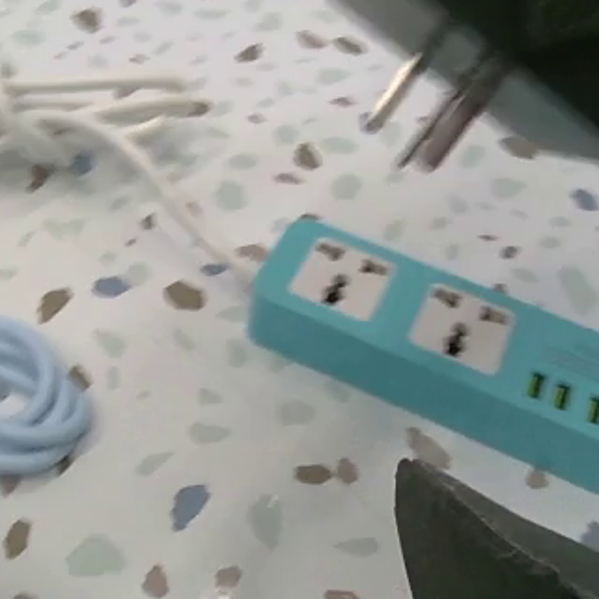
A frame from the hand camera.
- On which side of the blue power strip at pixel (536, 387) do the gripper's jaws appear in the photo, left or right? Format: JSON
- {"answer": "left"}
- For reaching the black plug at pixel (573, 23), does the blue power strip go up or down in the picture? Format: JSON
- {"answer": "up"}
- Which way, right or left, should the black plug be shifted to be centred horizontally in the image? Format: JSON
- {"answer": "left"}
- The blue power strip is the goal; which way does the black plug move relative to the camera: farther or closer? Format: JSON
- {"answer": "farther"}
